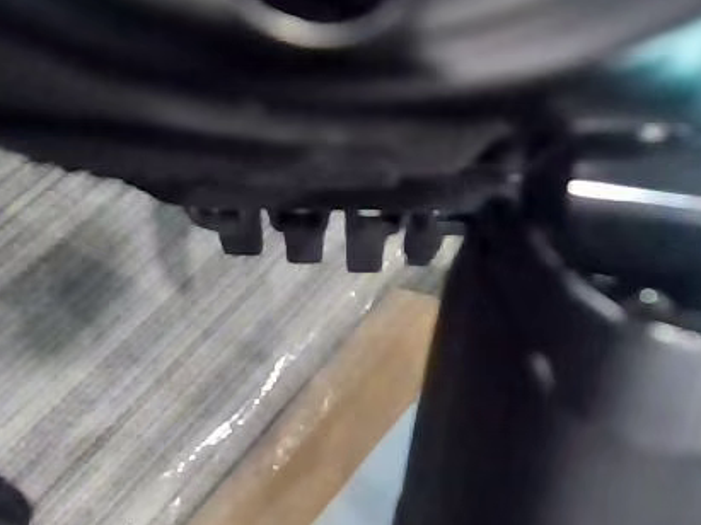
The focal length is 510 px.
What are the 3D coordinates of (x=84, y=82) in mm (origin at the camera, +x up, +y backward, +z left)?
(19, -55, 28)

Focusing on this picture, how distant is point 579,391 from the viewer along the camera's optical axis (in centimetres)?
5.0

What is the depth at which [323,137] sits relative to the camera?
2.24 inches

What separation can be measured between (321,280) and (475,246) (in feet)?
1.989

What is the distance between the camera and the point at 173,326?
0.611 meters

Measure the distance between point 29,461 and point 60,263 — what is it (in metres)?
0.220

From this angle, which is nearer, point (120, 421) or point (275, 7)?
point (275, 7)

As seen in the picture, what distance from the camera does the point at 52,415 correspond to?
56.5 cm

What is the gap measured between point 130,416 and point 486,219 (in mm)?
626

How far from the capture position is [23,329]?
55.0cm

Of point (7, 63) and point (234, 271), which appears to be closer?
point (7, 63)

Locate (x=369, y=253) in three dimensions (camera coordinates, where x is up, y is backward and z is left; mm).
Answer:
(2, -141, -5)

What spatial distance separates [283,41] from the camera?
0.049 meters

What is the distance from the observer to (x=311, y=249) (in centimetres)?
13.8

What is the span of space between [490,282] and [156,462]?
0.648 meters

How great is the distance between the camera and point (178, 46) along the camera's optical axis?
0.164 feet

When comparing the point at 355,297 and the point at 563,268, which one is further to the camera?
the point at 355,297

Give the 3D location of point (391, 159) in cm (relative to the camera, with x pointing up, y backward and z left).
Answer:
(1.2, -6.0, -0.5)

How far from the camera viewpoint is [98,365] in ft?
1.902

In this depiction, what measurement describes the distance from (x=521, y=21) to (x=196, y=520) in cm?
66.1

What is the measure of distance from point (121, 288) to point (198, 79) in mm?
593
